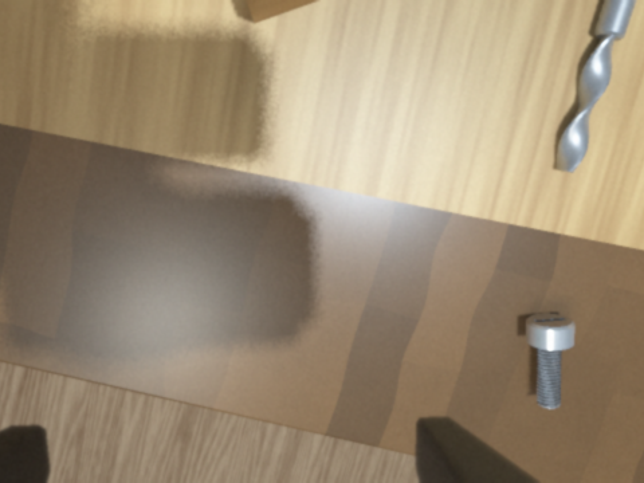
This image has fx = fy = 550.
Operator: How far away from the viewer does the bolt at pixel (x=550, y=345) sit? In centimetres, please. Digits only.
Robot: 23
Operator: What is the distance between the camera and the spot at pixel (x=207, y=326)? In centimetres, please. Digits only.
Robot: 24
Operator: What's the distance to the spot at pixel (x=285, y=187) from the camera position? In centimetres, please. Digits only.
Robot: 23
Operator: depth from camera for the spot at pixel (x=597, y=306)
In centimetres, please. Digits only.
Robot: 24
Operator: Which of the spot at pixel (x=130, y=417) and the spot at pixel (x=73, y=369) is the camera farther from?
Robot: spot at pixel (x=130, y=417)
Operator: which is deeper the spot at pixel (x=549, y=109) or the spot at pixel (x=236, y=470)
Robot: spot at pixel (x=236, y=470)
Operator: How far from the bolt at pixel (x=550, y=345) is the spot at pixel (x=73, y=369)? In centimetres, please. Digits only.
Robot: 20
